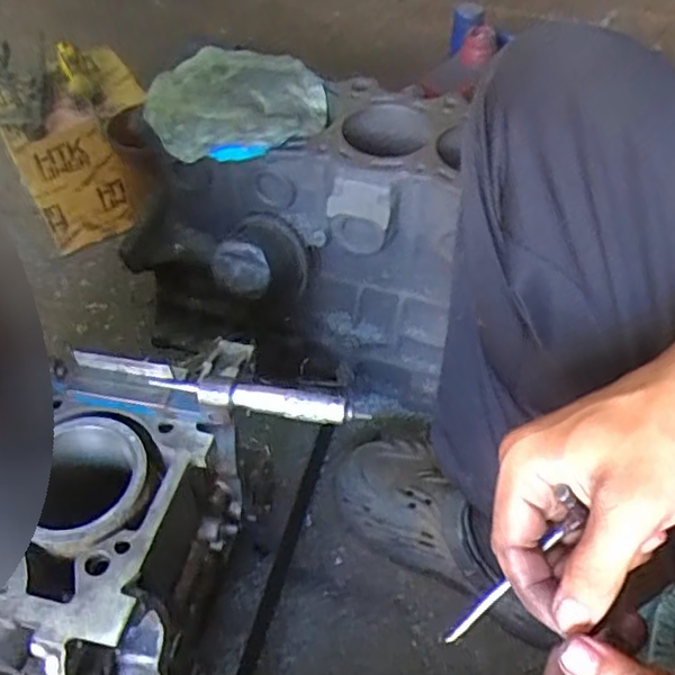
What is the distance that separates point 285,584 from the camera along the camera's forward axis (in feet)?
2.196

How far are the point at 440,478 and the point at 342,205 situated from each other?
0.273 metres

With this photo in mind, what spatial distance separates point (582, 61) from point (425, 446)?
1.354 ft

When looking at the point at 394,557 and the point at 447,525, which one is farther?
the point at 394,557

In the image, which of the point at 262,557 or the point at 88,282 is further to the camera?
the point at 88,282

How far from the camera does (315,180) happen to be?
0.667 metres

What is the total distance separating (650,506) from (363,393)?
0.530 m

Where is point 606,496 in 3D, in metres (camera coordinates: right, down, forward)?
(0.105, 0.062, 0.276)

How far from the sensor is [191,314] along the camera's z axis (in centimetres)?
83.8

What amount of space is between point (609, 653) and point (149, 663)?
294mm

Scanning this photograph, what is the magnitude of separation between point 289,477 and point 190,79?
16.67 inches

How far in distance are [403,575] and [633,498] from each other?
1.423 feet

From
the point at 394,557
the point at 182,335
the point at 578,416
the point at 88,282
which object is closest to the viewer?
the point at 578,416

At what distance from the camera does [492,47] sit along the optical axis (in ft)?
2.958

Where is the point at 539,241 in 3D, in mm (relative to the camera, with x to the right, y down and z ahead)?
(114, -54, 398)

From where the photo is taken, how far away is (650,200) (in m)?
0.371

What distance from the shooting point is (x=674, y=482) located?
275 millimetres

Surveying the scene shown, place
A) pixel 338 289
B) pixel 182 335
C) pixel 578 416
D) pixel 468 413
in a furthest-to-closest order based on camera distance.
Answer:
pixel 182 335, pixel 338 289, pixel 468 413, pixel 578 416

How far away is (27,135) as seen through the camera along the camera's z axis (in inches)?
34.50

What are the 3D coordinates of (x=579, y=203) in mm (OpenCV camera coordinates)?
(129, -72, 376)

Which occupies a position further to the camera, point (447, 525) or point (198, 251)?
point (198, 251)

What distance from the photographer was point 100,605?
38.7 centimetres

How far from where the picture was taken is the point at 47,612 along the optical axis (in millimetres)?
385
